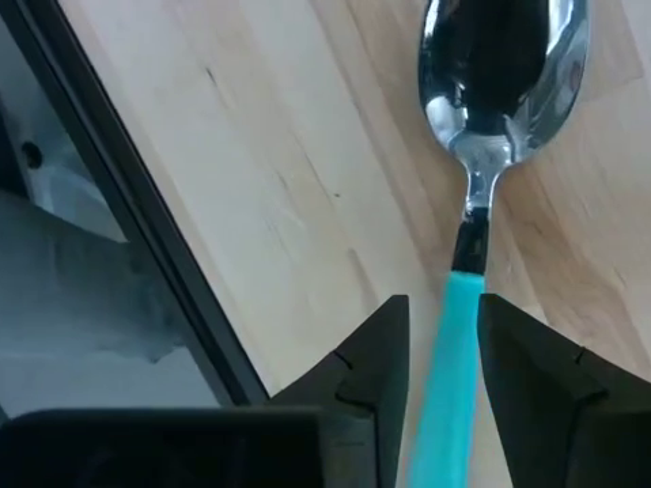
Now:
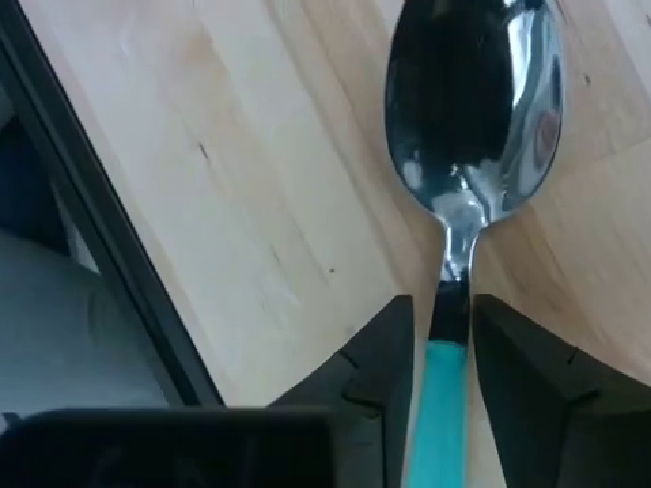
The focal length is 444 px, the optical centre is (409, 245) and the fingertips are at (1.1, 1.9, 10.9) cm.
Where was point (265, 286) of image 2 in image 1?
[270, 208]
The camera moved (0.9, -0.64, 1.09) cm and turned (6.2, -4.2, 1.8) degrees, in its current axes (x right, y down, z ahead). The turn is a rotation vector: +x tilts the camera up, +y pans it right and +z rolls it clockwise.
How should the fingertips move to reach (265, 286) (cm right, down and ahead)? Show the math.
In image 1: (270, 208)
Lens distortion: small
Without the rotation = (270, 208) rotated by (-6.2, 4.2, -1.8) degrees = (305, 260)
Disparity in x = 305 - 265 = 40 px
Pixels from centre = 305 - 409 = -104 px
Depth = (focal length * move right - pixels from centre * move ahead) / disparity = (444 * 0.9 - (-104) * 1.09) / 40 = (399.6 - (-113.36)) / 40 = 512.96 / 40 = 12.8 cm
Right of the camera = (x - centre x) * depth / focal length = (265 - 409) * 12.8 / 444 = -4.2 cm
Down from the camera = (y - centre y) * depth / focal length = (286 - 245) * 12.8 / 444 = 1.2 cm
From the fingertips = (right, down, depth) - fingertips = (-4.2, 1.2, 12.8) - (1.1, 1.9, 10.9) = (-5.3, -0.7, 1.9) cm
Between the fingers? no
